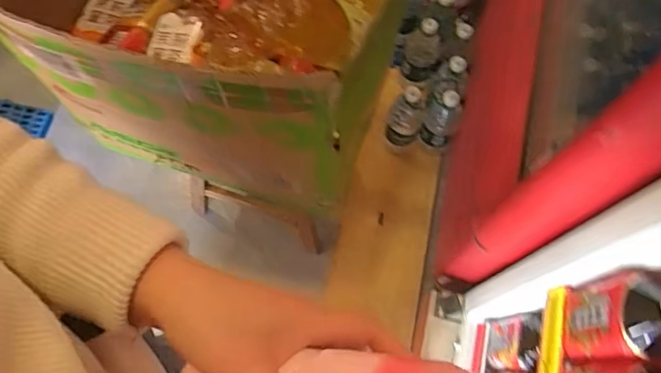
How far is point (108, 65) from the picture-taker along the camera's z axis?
54.1cm

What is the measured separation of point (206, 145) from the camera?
27.12 inches

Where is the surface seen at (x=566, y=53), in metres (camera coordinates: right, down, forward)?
(0.572, -0.323, 1.253)

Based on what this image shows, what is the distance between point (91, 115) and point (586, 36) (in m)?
1.081

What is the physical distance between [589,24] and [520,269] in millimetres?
725

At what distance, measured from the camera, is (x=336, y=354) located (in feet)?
0.905

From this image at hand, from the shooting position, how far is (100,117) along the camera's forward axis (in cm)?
73.2

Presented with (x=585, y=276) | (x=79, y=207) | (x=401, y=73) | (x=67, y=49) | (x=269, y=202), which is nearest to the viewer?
(x=79, y=207)

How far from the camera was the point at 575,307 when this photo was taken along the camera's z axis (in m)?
0.629

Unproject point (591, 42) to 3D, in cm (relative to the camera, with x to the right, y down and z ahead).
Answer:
(60.9, -33.5, 120.7)

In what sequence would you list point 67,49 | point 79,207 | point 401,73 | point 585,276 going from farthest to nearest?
point 401,73, point 585,276, point 67,49, point 79,207

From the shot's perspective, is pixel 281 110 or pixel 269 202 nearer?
pixel 281 110

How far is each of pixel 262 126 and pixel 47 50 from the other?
240mm

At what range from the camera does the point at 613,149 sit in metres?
0.517

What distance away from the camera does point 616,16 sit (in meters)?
1.157

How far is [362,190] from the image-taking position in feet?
4.490

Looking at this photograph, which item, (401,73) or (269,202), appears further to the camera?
(401,73)

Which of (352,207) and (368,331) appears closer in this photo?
(368,331)

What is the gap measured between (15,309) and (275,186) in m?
0.550

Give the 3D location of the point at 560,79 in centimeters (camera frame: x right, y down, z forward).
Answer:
(56.8, -26.4, 127.5)

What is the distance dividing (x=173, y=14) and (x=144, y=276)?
1.679 feet

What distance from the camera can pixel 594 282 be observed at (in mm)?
624

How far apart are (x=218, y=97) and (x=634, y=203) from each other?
1.422ft
